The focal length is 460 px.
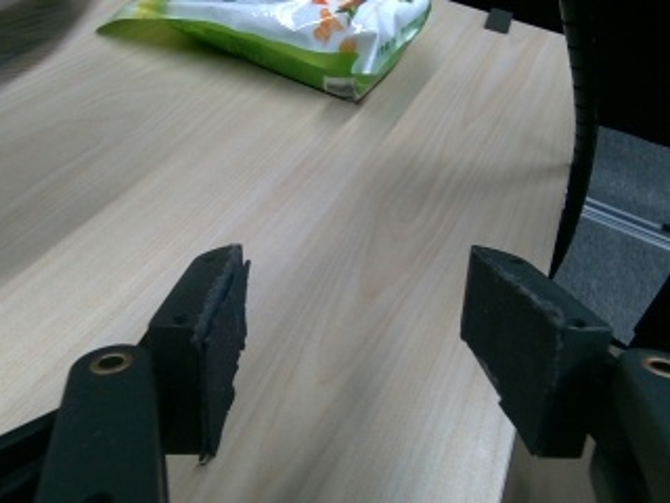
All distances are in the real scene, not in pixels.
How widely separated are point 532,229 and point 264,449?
17.0 cm

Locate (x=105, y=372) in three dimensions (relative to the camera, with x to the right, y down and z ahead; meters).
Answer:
(-0.033, 0.017, 0.064)

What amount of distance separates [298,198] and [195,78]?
0.123 metres

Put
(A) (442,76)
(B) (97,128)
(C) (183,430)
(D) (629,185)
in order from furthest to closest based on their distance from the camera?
(D) (629,185) → (A) (442,76) → (B) (97,128) → (C) (183,430)

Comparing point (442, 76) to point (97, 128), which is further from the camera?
point (442, 76)

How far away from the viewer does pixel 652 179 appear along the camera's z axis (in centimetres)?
137.4

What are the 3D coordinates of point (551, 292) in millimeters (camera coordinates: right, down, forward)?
(38, 7, 81)

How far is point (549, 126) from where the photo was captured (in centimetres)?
30.3

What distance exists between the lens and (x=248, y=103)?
0.275m

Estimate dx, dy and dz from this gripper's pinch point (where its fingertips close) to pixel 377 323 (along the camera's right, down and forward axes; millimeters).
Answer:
(12, 22, 72)

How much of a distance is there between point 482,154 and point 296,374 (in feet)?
0.589

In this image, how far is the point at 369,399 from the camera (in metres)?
0.165

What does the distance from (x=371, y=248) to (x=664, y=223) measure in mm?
1358

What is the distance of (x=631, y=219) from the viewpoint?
49.00 inches

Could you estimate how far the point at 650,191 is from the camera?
1.337m

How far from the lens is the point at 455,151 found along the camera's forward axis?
0.887 feet

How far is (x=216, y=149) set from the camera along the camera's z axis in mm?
242

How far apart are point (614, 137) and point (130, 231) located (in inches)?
66.20

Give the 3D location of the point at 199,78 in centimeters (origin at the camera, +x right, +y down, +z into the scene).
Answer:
(-8.6, -11.0, 28.5)

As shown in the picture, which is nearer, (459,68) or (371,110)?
(371,110)

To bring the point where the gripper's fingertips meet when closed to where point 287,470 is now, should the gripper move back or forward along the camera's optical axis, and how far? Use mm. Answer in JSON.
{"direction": "forward", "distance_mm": 31}

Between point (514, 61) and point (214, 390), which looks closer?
point (214, 390)

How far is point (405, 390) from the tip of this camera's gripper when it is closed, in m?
0.073

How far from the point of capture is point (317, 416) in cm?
15.8

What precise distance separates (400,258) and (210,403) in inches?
5.82

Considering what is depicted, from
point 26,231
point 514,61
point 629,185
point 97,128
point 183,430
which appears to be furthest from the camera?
point 629,185

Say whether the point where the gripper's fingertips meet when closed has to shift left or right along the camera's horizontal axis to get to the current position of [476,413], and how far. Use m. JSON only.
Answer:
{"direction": "right", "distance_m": 0.046}
